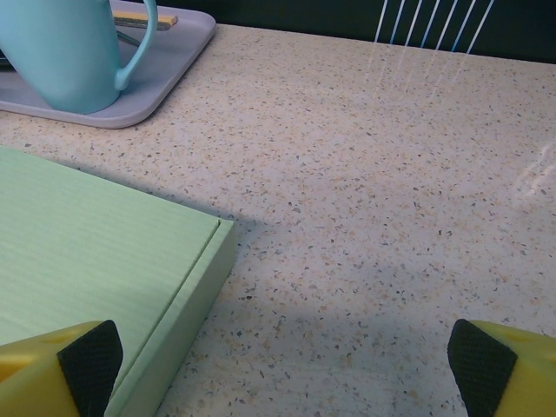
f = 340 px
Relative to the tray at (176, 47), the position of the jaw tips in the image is lower.
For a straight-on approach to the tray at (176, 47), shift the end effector 11.1 cm to the left and 7.0 cm up.
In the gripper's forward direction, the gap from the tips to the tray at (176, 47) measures 32.8 cm.
